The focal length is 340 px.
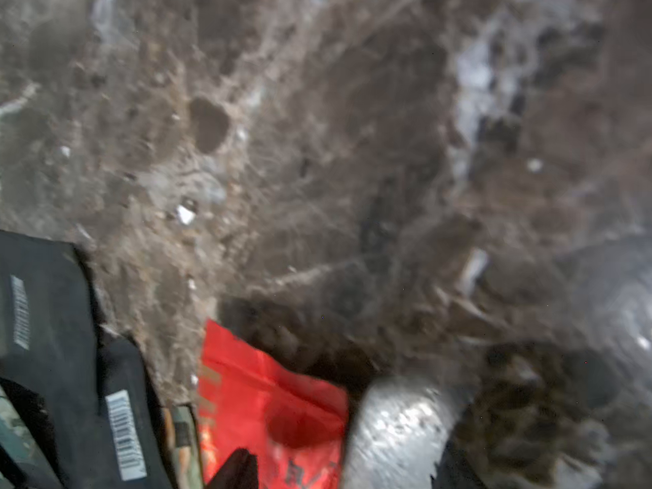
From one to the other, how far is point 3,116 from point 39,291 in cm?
7.6

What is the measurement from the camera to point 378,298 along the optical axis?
3.66 inches

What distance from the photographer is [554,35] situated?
67mm

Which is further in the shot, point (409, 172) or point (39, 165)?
point (39, 165)

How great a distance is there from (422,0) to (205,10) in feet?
0.208

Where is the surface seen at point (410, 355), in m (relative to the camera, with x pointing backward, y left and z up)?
(-0.091, -0.023, -0.029)

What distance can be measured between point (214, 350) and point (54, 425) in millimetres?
154

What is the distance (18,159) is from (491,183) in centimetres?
19.9

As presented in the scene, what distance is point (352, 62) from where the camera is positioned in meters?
0.086

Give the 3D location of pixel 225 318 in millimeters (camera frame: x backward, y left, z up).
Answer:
(-122, 35, -25)

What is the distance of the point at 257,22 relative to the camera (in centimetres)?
9.7

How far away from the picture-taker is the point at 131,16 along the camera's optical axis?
118mm

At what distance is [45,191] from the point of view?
15.9 centimetres

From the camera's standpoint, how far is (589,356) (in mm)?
72

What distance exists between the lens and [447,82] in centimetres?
7.7

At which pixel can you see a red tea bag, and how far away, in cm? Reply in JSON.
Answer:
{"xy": [275, 417], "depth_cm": 10.2}

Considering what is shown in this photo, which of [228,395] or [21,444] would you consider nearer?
[228,395]

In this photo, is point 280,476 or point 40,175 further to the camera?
point 40,175
